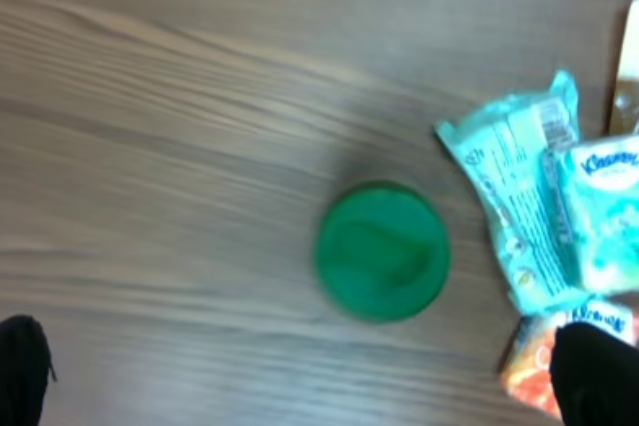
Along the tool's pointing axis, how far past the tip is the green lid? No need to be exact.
14 centimeters
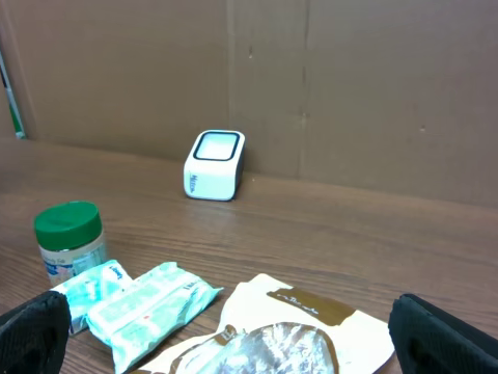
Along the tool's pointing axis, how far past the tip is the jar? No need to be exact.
23 centimeters
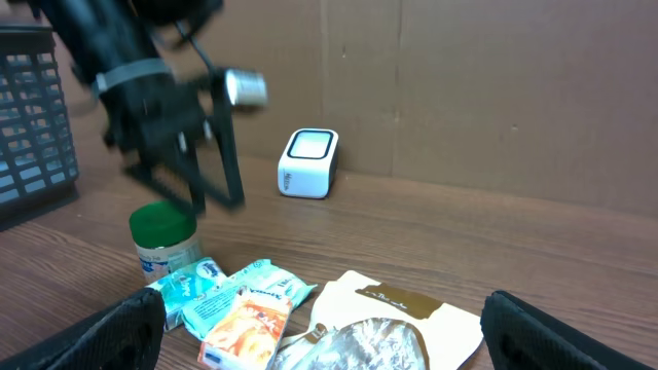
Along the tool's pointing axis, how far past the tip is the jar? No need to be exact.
22 centimeters
